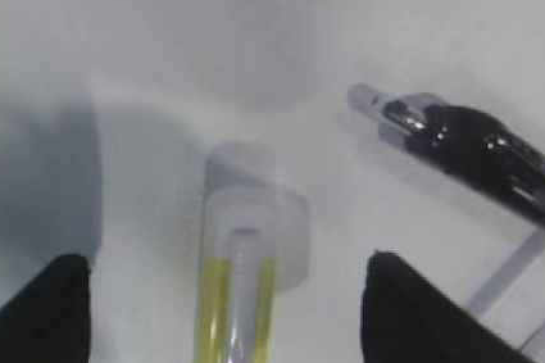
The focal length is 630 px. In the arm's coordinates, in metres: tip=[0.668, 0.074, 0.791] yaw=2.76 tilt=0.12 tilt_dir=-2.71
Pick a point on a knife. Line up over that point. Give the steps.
Knife: at (516, 172)
Going straight down, the gripper lands at: (219, 263)
Offset right in the image ≈ 0.059 m
Offset up in the image ≈ 0.023 m
Image right, in the arm's axes = (cos(yaw), sin(yaw)) = (cos(2.76), sin(2.76)) = (-0.928, 0.372)
Image up, in the arm's axes = (-sin(yaw), cos(yaw)) = (-0.372, -0.928)
Move = offset right × image right + offset up × image up = 0.059 × (-0.928, 0.372) + 0.023 × (-0.372, -0.928) = (-0.063, 0.001) m
New position = tip + move = (0.668, 0.074) + (-0.063, 0.001) = (0.605, 0.075) m
Distance to move = √((-0.063)² + 0.001²) = 0.063 m
Lined up before the move (within 0.02 m)? 0.063 ≥ 0.02, so no
